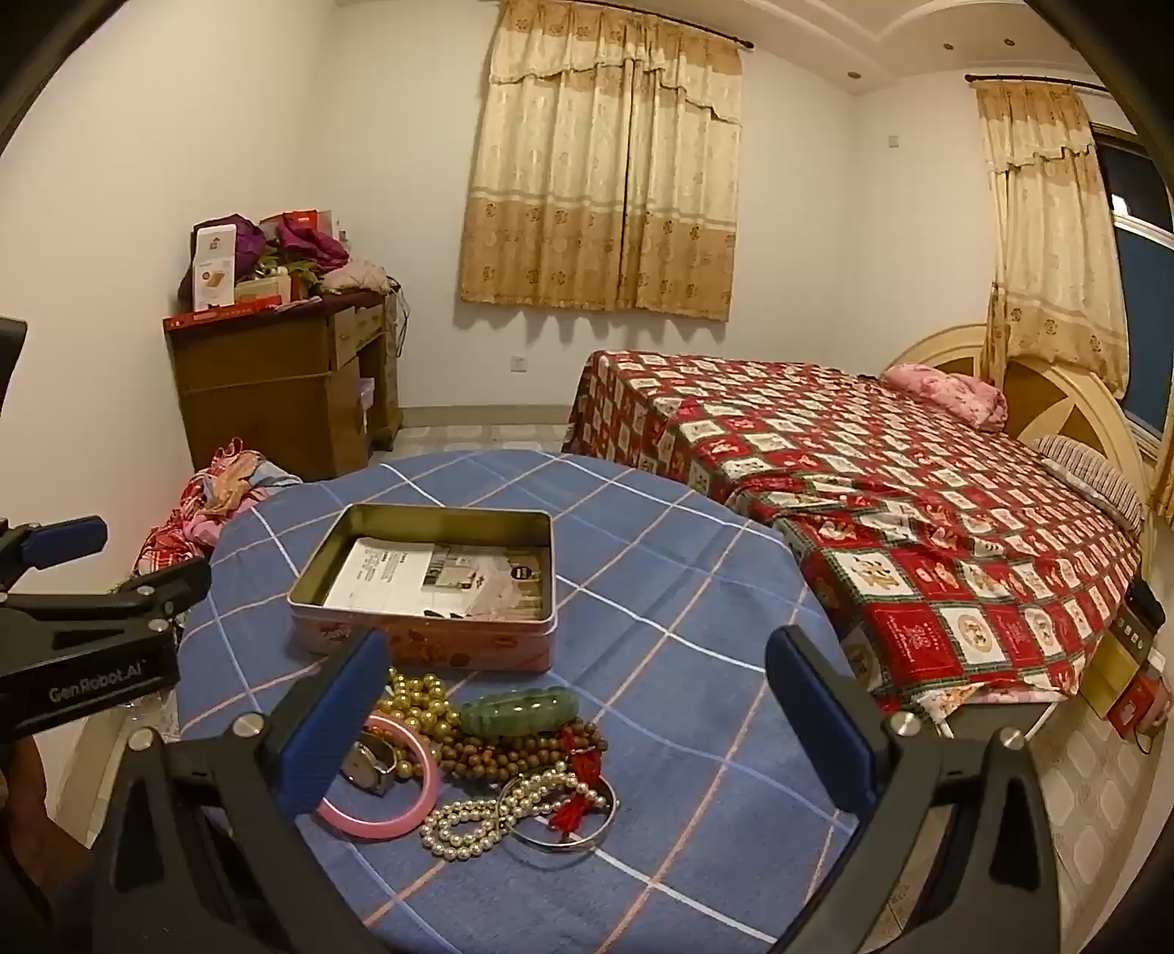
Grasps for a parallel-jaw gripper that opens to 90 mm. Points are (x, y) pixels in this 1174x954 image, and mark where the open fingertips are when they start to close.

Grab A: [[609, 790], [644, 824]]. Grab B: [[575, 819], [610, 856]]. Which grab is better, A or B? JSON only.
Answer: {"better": "B", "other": "slips"}

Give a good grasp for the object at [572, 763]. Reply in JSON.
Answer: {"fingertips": [[505, 689], [524, 800]]}

